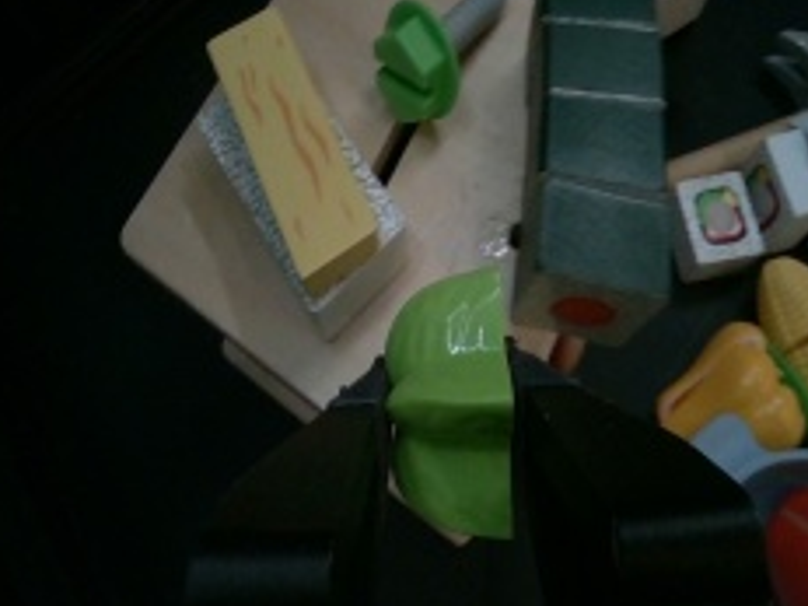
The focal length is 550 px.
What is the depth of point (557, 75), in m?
0.170
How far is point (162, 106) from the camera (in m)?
0.344
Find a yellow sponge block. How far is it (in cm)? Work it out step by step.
Pixel: (327, 225)
Opposite edges: (257, 168), (333, 133)
Span in the image = sqrt((333 - 257)^2 + (168 - 133)^2) = 84 px
Physical span ≈ 2.5 cm
Distance = focal length * physical span / span in the image = 550 * 2.5 / 84 = 16.4 cm
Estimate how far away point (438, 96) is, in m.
0.193
